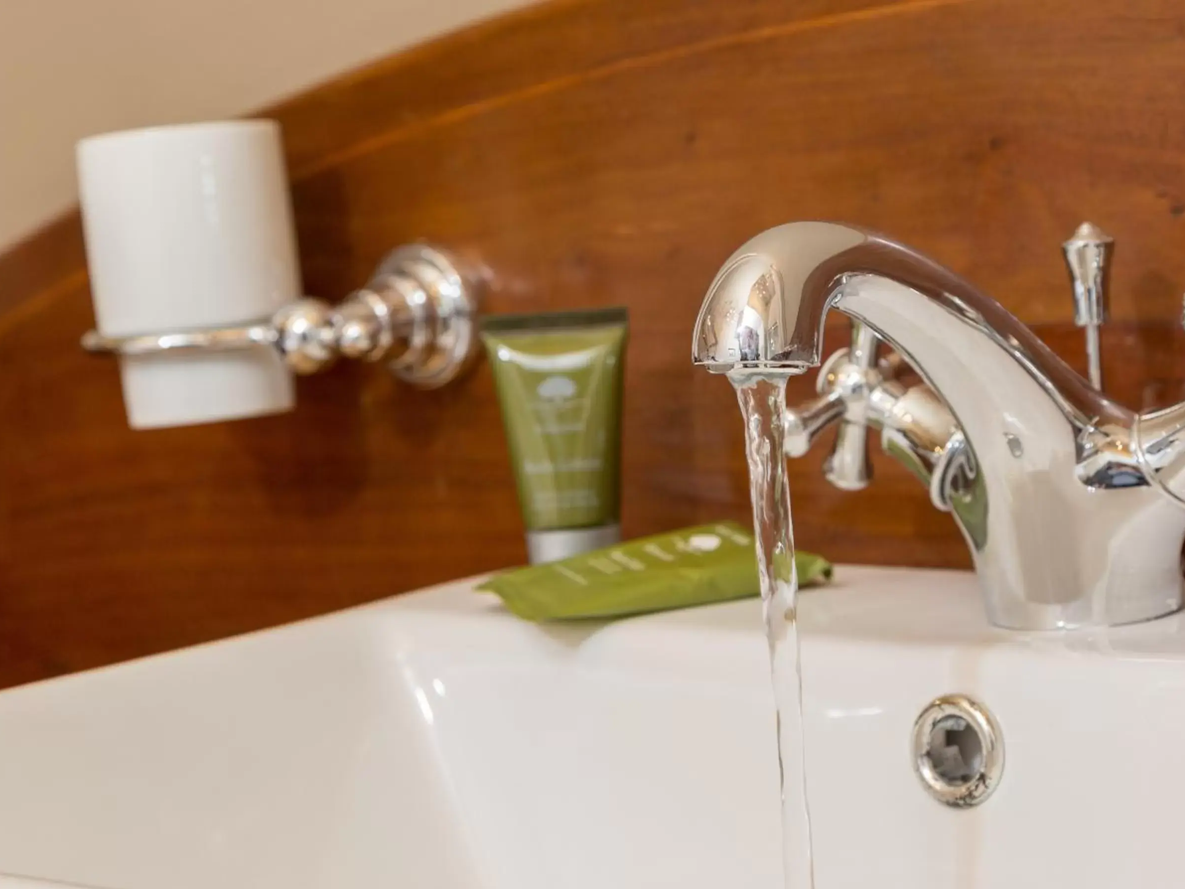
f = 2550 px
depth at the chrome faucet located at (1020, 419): 0.631 m
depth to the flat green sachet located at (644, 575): 0.704 m
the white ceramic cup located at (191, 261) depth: 0.801 m
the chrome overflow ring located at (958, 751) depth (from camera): 0.627 m
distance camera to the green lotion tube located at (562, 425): 0.752 m
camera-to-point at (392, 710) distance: 0.722 m
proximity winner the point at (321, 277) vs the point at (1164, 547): The point at (1164, 547)
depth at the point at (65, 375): 0.923 m
